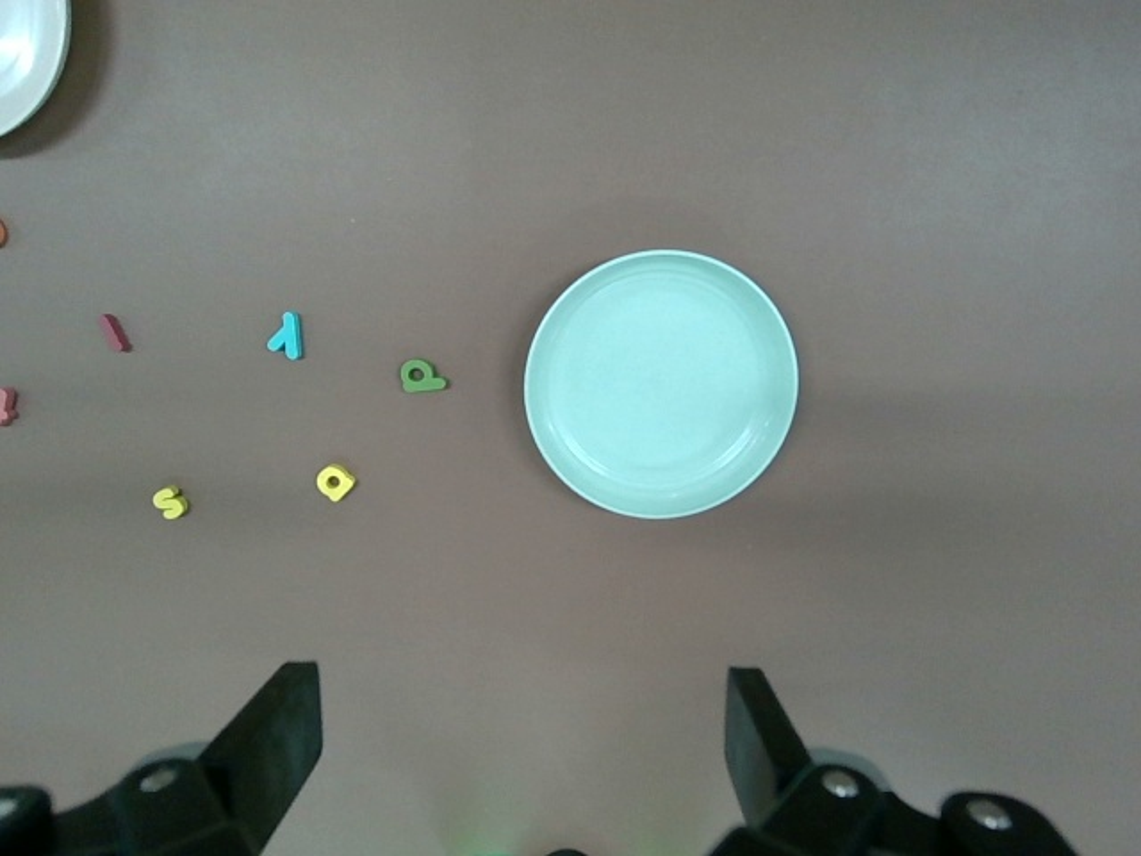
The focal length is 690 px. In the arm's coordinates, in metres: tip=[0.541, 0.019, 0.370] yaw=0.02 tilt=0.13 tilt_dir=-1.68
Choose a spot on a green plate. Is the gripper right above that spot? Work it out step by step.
Green plate: pixel (662, 384)
Where the gripper would land: (563, 394)
Offset right in the image ~ 0.074 m
Offset up in the image ~ 0.007 m
Image right, in the arm's axes = (cos(yaw), sin(yaw)) = (cos(0.02), sin(0.02)) = (1.000, 0.020)
Image up, in the arm's axes = (-sin(yaw), cos(yaw)) = (-0.020, 1.000)
Move = offset right * image right + offset up * image up = 0.074 * (1.000, 0.020) + 0.007 * (-0.020, 1.000) = (0.074, 0.008) m
Target = tip + move = (0.541, 0.019) + (0.074, 0.008) = (0.615, 0.027) m
Distance to move = sqrt(0.074**2 + 0.008**2) = 0.074 m
Lined up (within 0.02 m)? 0.074 >= 0.02, so no
